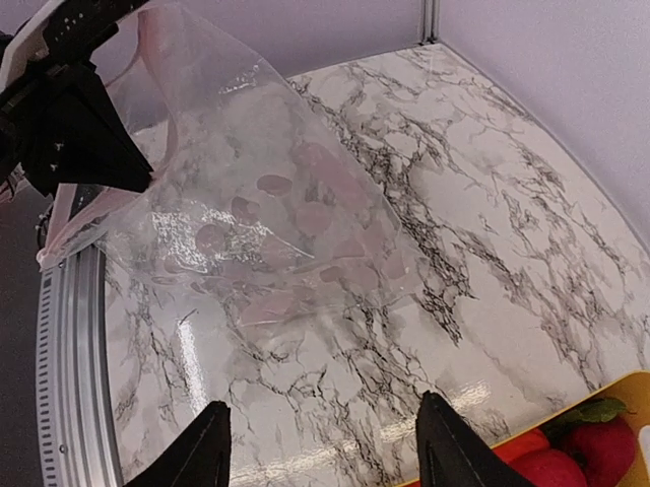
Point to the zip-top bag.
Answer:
(274, 212)

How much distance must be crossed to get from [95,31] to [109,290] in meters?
0.384

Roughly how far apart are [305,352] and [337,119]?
0.359m

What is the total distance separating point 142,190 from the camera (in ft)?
0.649

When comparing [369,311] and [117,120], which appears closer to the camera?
[117,120]

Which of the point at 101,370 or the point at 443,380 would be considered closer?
the point at 443,380

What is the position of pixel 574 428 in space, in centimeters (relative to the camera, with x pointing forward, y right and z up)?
(20.8, 21.6, -15.7)

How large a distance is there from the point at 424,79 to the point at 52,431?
31.12 inches

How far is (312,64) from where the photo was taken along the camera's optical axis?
69.2cm

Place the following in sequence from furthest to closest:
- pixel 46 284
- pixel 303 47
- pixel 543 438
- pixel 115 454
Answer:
pixel 303 47 > pixel 46 284 > pixel 115 454 > pixel 543 438

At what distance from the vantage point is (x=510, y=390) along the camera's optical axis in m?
0.285

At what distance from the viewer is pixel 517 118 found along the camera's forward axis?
488 millimetres

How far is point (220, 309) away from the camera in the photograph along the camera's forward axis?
0.376 meters

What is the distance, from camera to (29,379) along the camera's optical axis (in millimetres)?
346

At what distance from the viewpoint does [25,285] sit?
1.434 feet

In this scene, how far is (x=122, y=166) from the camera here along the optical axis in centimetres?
18.1

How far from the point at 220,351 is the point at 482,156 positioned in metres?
0.424

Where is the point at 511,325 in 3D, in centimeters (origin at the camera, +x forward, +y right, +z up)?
(32.0, 20.3, -8.8)
